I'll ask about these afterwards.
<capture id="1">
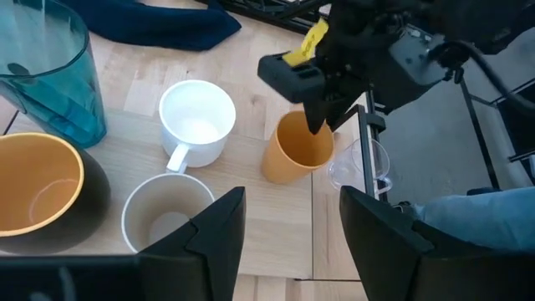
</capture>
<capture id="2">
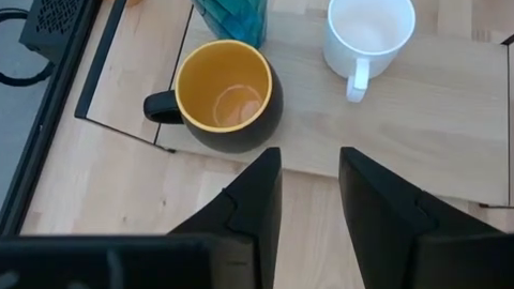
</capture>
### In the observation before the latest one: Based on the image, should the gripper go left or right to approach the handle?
Left.

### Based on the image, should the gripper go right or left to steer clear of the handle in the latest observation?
Left.

